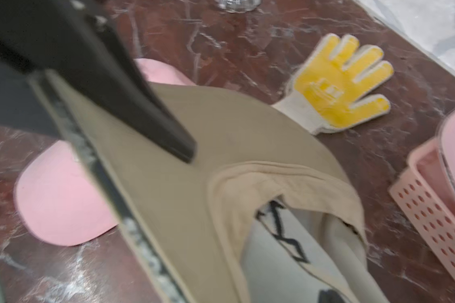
<question>Panning a tight window horizontally from the yellow glove toward the pink baseball cap at x=63, y=209: is that a pan to the left or right?</question>
<answer>left</answer>
<question>If the robot collected items in top-down order as shown in the photo, which of the pink baseball cap at x=63, y=209 or the yellow glove would be collected later?</question>
<answer>the pink baseball cap</answer>
<question>Sweeping a sheet leftward across the whole view, which ends up covered first: the yellow glove or the pink baseball cap at x=63, y=209?</question>
<answer>the yellow glove</answer>
